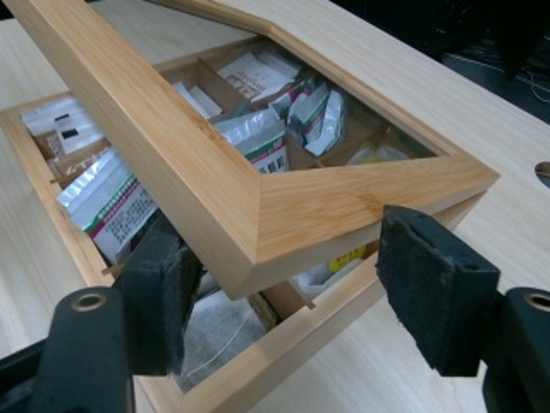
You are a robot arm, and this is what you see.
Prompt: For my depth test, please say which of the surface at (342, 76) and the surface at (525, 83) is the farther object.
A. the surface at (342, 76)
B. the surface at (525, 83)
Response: B

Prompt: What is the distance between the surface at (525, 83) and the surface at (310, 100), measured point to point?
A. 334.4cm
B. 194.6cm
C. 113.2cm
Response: B

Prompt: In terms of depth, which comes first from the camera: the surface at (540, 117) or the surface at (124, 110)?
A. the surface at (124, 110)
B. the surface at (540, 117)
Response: A

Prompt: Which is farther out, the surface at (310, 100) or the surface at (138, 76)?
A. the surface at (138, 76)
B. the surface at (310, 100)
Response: B

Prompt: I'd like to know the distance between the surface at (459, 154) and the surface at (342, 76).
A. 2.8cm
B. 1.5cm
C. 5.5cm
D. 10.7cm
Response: D

